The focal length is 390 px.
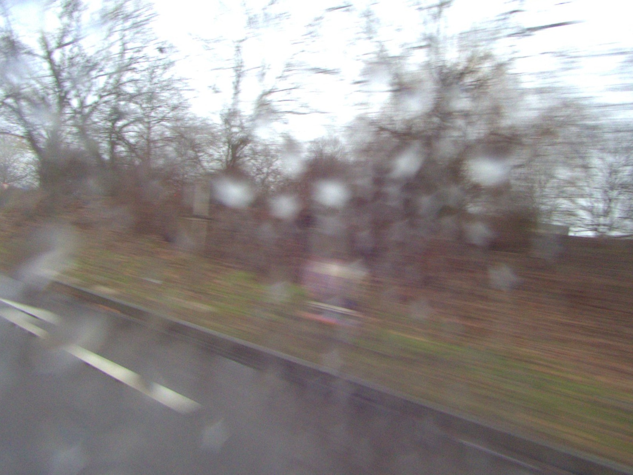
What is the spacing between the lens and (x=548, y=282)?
762 centimetres

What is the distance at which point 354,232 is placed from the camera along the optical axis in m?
10.7

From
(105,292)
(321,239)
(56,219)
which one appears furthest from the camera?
(56,219)

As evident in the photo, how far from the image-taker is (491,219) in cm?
950

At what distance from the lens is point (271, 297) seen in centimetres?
820

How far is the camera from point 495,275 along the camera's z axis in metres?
8.29

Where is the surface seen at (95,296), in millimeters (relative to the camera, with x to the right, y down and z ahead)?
(-4003, 1037, 7247)

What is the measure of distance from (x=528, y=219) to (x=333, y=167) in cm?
528

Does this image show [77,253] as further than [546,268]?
Yes

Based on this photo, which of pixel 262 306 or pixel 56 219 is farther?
pixel 56 219

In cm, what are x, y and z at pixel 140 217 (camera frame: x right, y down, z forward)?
(-633, -70, 1437)

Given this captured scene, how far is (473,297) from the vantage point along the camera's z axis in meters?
7.54

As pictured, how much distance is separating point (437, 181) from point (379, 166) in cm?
160

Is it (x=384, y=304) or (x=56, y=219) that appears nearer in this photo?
(x=384, y=304)

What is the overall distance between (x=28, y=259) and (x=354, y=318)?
898 centimetres

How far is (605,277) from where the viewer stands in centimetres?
722

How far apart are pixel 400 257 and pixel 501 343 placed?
12.7ft

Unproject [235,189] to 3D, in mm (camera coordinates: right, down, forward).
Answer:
(-3413, -1985, 16861)

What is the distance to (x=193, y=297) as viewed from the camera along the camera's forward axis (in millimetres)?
7455

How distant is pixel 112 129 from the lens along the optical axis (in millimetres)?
21513

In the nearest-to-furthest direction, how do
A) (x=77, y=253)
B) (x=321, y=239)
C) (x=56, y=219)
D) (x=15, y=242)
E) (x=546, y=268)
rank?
1. (x=546, y=268)
2. (x=321, y=239)
3. (x=77, y=253)
4. (x=15, y=242)
5. (x=56, y=219)

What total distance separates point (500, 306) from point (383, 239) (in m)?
3.61

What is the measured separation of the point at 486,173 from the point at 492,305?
3.36 metres
